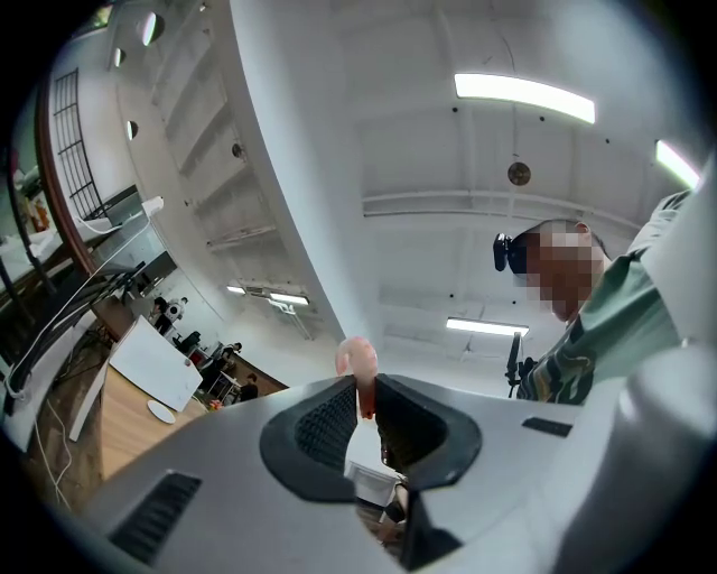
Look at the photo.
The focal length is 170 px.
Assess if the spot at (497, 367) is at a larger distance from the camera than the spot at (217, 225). Nope
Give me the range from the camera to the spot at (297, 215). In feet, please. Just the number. 4.0
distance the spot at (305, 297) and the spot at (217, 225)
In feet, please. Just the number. 12.4
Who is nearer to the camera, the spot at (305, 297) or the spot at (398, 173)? spot at (398, 173)
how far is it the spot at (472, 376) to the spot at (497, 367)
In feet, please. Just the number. 2.1
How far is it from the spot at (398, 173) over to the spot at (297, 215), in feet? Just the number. 4.9
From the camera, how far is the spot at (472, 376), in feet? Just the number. 9.2
